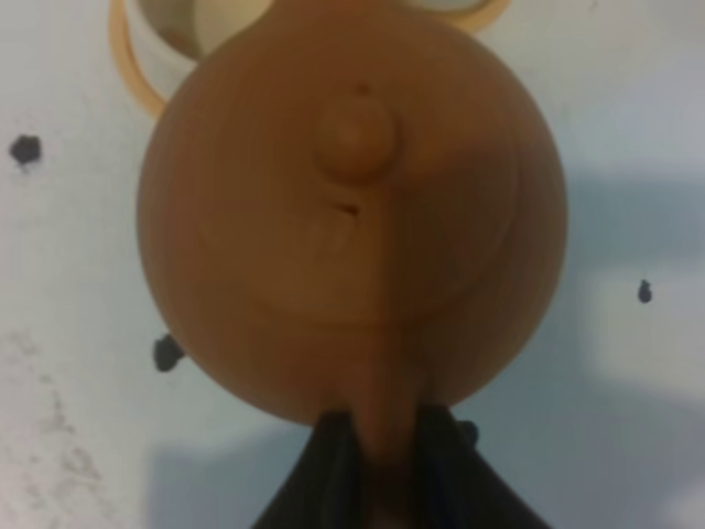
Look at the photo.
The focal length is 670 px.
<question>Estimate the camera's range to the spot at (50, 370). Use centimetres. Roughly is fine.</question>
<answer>19 cm</answer>
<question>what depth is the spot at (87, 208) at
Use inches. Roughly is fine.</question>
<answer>8 in</answer>
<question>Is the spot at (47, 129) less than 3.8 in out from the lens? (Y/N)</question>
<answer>N</answer>
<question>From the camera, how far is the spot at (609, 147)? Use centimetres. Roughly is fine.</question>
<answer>24 cm</answer>
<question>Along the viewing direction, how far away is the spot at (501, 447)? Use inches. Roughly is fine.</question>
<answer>8 in</answer>
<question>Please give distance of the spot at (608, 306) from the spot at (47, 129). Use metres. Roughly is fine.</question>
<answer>0.18 m</answer>
